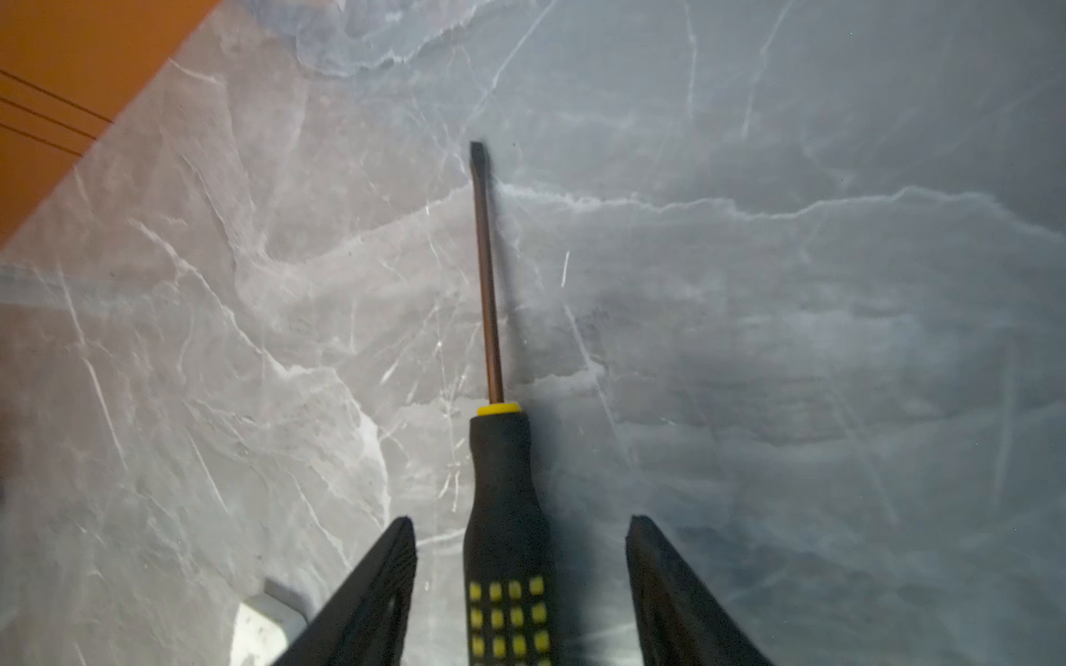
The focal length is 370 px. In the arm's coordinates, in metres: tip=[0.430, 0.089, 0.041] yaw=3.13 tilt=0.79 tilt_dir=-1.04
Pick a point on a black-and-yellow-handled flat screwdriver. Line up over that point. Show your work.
Black-and-yellow-handled flat screwdriver: pixel (501, 490)
Spot straight below the gripper: (536, 522)
Offset right in the image: about -0.010 m
Offset up in the image: about 0.007 m
Image right, in the arm's axes = (cos(yaw), sin(yaw)) = (cos(3.13), sin(3.13)) = (-1.000, 0.012)
Image up, in the arm's axes = (-sin(yaw), cos(yaw)) = (-0.012, -1.000)
Move = offset right * image right + offset up * image up = -0.010 * (-1.000, 0.012) + 0.007 * (-0.012, -1.000) = (0.010, -0.007) m
New position = tip + move = (0.430, 0.089) + (0.010, -0.007) = (0.440, 0.082) m
Distance to move = sqrt(0.010^2 + (-0.007)^2) = 0.012 m
Lined up before the move (within 0.02 m)? 0.012 < 0.02, so yes
